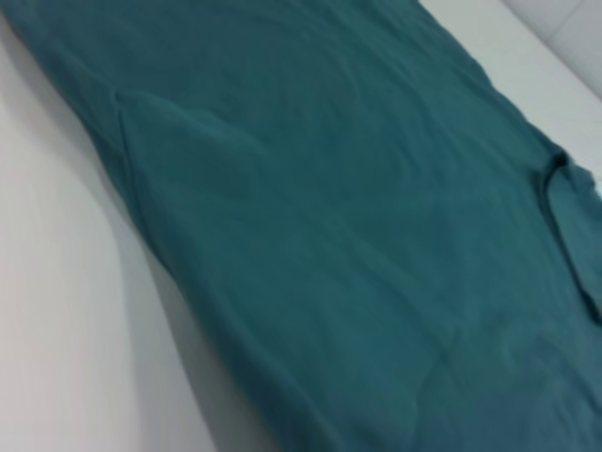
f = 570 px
Q1. Tell me which of the point at [340, 364] and the point at [571, 298] sits nearer to the lens. Answer in a sentence.
A1. Between the point at [340, 364] and the point at [571, 298], the one more in the foreground is the point at [340, 364].

Q2. Find the distance between the point at [474, 56] and the camera. Answer in a sentence.
A2. In this image, the depth of the point at [474, 56] is roughly 27.5 in.

Q3. From this vantage point, how far off is the point at [25, 233]? Tell me briefly.
A3. The depth of the point at [25, 233] is 9.1 in.

Q4. how far away is the point at [205, 40] from the point at [101, 411]
Answer in a sentence.
A4. Between the point at [101, 411] and the point at [205, 40], the distance is 11.0 in.

